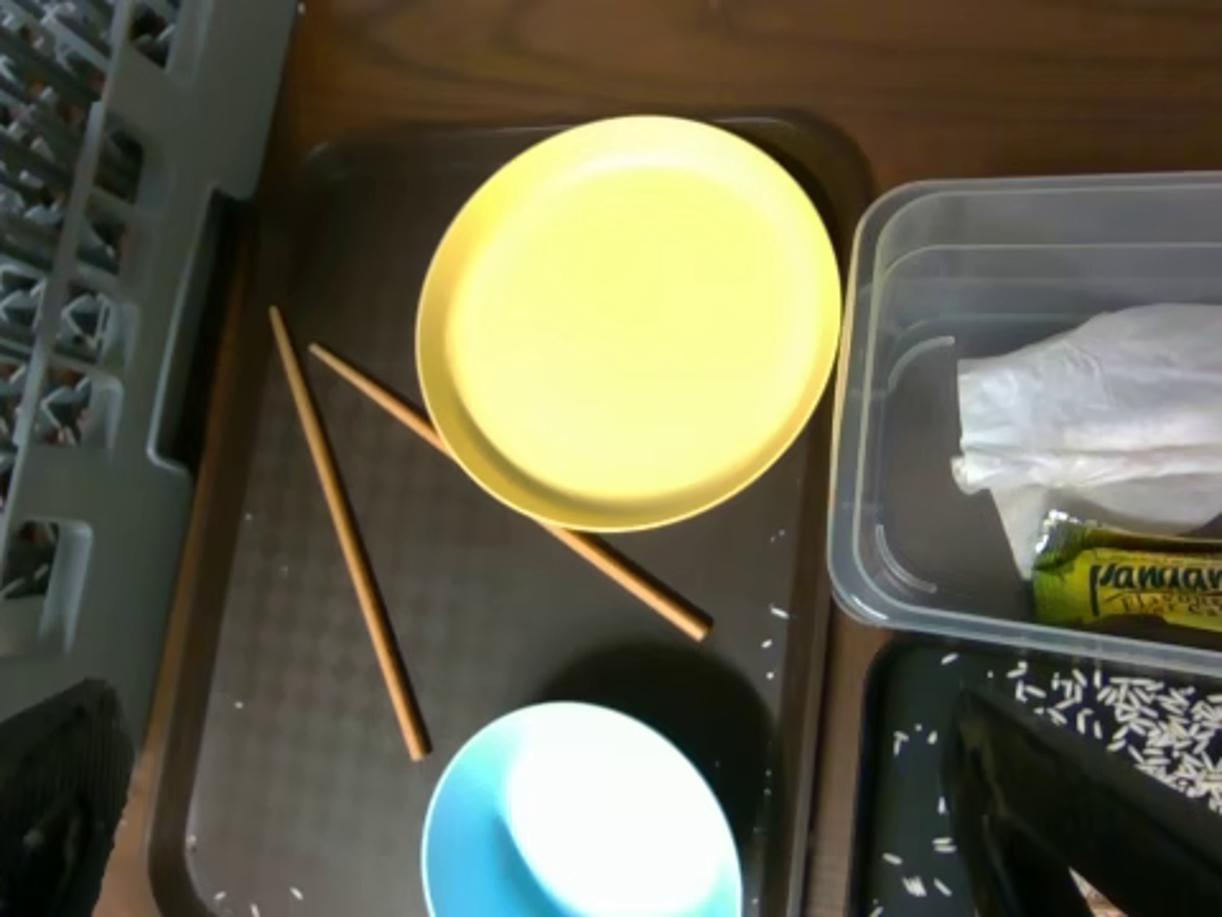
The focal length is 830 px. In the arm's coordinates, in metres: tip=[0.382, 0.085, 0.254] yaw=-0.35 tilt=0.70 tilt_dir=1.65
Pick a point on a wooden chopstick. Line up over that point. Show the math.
Wooden chopstick: at (688, 620)
Going straight down, the gripper lands at: (738, 661)
Offset right in the picture ≈ -0.019 m
Offset up in the picture ≈ 0.015 m
Picture right, in the arm's axes = (cos(yaw), sin(yaw)) = (cos(-0.35), sin(-0.35)) = (0.939, -0.343)
Picture up, in the arm's axes = (-sin(yaw), cos(yaw)) = (0.343, 0.939)
Move = offset right * picture right + offset up * picture up = -0.019 * (0.939, -0.343) + 0.015 * (0.343, 0.939) = (-0.013, 0.021) m
New position = tip + move = (0.382, 0.085) + (-0.013, 0.021) = (0.369, 0.106) m
Distance to move = sqrt((-0.013)^2 + 0.021^2) = 0.025 m
Lined up before moving (within 0.02 m)? 0.025 >= 0.02, so no
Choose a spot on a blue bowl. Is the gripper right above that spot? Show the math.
Blue bowl: at (574, 824)
Going straight down, the gripper lands at: (738, 661)
Offset right in the picture ≈ -0.069 m
Offset up in the picture ≈ -0.067 m
Picture right, in the arm's axes = (cos(yaw), sin(yaw)) = (cos(-0.35), sin(-0.35)) = (0.939, -0.343)
Picture up, in the arm's axes = (-sin(yaw), cos(yaw)) = (0.343, 0.939)
Move = offset right * picture right + offset up * picture up = -0.069 * (0.939, -0.343) + (-0.067) * (0.343, 0.939) = (-0.088, -0.039) m
New position = tip + move = (0.382, 0.085) + (-0.088, -0.039) = (0.294, 0.046) m
Distance to move = sqrt((-0.088)^2 + (-0.039)^2) = 0.096 m
Lined up (within 0.02 m)? 0.096 >= 0.02, so no
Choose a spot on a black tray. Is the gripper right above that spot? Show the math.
Black tray: at (291, 818)
Going straight down, the gripper lands at: (738, 661)
Offset right in the picture ≈ -0.208 m
Offset up in the picture ≈ -0.077 m
Picture right, in the arm's axes = (cos(yaw), sin(yaw)) = (cos(-0.35), sin(-0.35)) = (0.939, -0.343)
Picture up, in the arm's axes = (-sin(yaw), cos(yaw)) = (0.343, 0.939)
Move = offset right * picture right + offset up * picture up = -0.208 * (0.939, -0.343) + (-0.077) * (0.343, 0.939) = (-0.222, -0.001) m
New position = tip + move = (0.382, 0.085) + (-0.222, -0.001) = (0.160, 0.084) m
Distance to move = sqrt((-0.222)^2 + (-0.001)^2) = 0.222 m
Lined up (within 0.02 m)? 0.222 >= 0.02, so no
